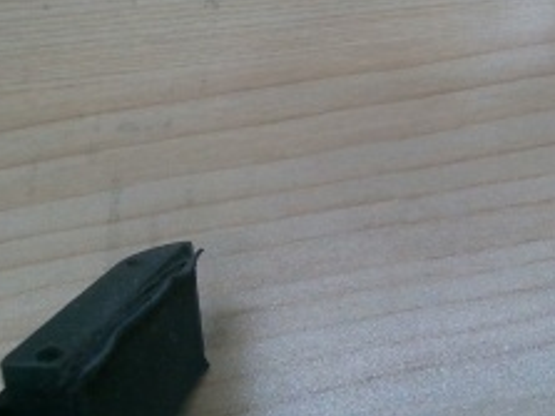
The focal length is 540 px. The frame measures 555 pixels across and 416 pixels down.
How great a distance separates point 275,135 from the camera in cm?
12.9

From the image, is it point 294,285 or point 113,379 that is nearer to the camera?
point 113,379

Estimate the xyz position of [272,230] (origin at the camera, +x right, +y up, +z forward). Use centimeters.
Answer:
(-0.1, -0.5, 11.7)

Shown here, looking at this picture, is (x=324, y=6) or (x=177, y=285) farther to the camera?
(x=324, y=6)

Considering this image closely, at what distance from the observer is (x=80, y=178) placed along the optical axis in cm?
13.1

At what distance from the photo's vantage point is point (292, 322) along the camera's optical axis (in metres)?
0.11

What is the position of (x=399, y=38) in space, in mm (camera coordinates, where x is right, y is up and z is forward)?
(32, 44, 140)

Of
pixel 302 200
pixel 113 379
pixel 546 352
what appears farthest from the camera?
pixel 302 200

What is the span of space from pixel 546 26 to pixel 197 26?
0.303ft

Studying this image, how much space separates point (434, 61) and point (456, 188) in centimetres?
3.8

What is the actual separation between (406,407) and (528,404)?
2.2 cm

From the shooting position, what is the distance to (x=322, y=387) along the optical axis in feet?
0.33

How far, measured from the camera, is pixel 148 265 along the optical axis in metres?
0.08

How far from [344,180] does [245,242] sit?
2.6 cm

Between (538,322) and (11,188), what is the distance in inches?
4.65

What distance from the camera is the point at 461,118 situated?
124 millimetres

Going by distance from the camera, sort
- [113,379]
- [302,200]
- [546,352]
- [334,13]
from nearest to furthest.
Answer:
[113,379] < [546,352] < [302,200] < [334,13]

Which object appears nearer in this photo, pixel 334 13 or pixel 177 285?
pixel 177 285

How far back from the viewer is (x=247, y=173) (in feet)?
0.41

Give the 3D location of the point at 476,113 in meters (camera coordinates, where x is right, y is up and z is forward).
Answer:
(0.047, 0.023, 0.124)

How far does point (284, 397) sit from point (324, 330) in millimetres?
15

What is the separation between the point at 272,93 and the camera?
136 millimetres

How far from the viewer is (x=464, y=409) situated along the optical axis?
0.303ft
